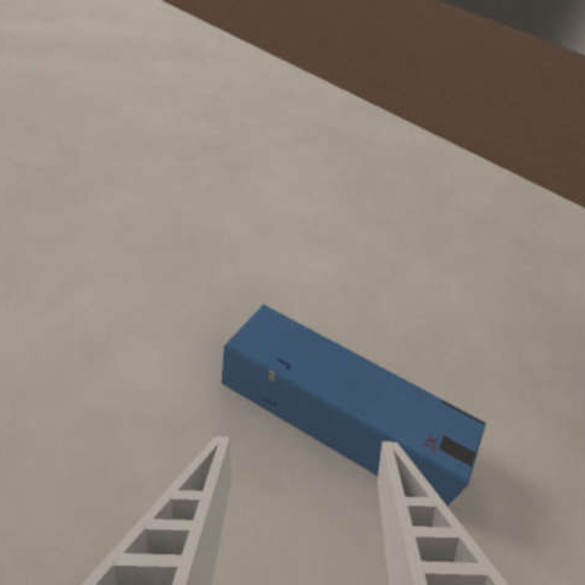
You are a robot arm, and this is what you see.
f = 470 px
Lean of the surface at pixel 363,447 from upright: 0 degrees
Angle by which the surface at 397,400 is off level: 0 degrees
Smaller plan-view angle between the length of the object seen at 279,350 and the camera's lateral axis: 30 degrees
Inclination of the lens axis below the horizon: 44 degrees
